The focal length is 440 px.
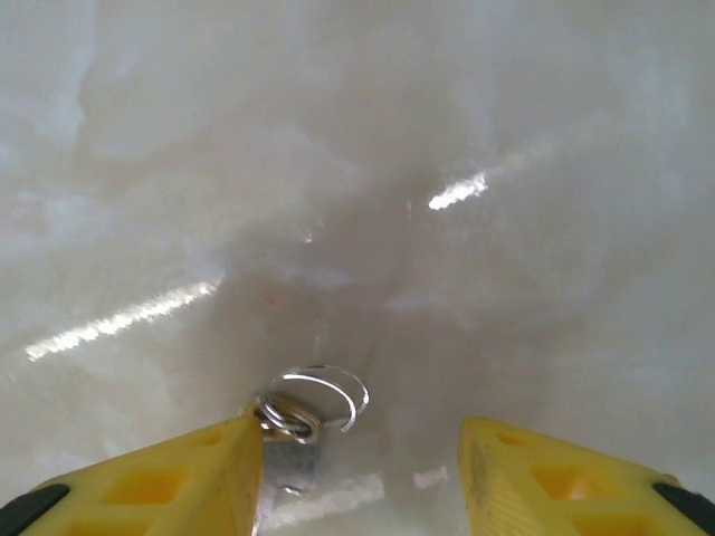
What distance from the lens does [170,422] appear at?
0.333 ft

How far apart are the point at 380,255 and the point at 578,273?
0.04 metres

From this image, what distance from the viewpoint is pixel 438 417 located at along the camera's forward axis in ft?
0.33

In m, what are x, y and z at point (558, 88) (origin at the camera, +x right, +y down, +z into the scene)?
(0.037, -0.034, 0.080)

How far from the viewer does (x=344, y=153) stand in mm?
84

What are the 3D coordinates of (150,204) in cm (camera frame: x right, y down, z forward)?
(-4.2, -1.4, 8.8)

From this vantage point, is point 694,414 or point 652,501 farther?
point 694,414

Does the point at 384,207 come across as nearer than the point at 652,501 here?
No

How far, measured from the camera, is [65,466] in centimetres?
10.5

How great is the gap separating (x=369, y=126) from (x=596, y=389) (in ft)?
0.25

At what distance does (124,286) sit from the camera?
0.09 meters

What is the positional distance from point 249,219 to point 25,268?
0.163ft

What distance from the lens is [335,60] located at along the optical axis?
0.262 feet

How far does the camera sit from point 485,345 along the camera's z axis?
95 mm

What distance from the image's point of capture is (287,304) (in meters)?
0.09

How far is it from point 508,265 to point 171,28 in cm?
7.8

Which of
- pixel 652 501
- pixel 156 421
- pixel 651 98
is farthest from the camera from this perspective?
pixel 156 421

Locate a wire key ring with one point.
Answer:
[324, 392]

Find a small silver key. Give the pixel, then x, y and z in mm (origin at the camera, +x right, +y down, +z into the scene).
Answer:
(289,452), at (-16, 42, 103)
